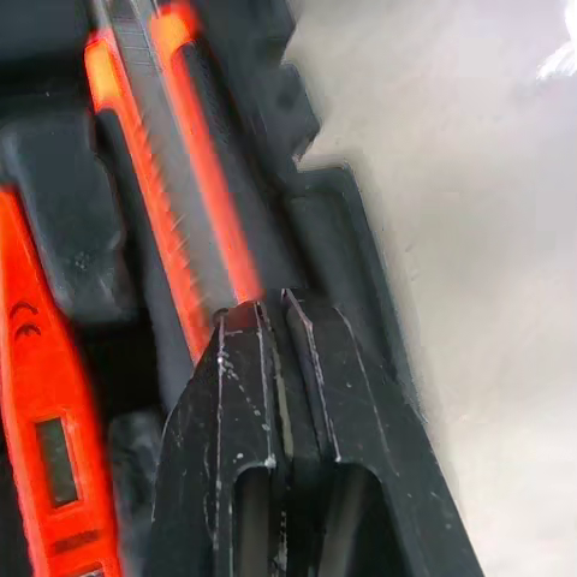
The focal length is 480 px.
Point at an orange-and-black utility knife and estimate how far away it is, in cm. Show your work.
Location: (61, 468)
Endpoints: (0, 390), (85, 372)
Span in pixels = √((85 − 0)² + (390 − 372)²) = 87 px
Actual span ≈ 1.7 cm
Depth = focal length × actual span / span in pixels = 480 × 1.7 / 87 = 9.4 cm
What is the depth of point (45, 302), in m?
0.099
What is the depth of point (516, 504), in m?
0.117
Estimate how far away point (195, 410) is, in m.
0.065
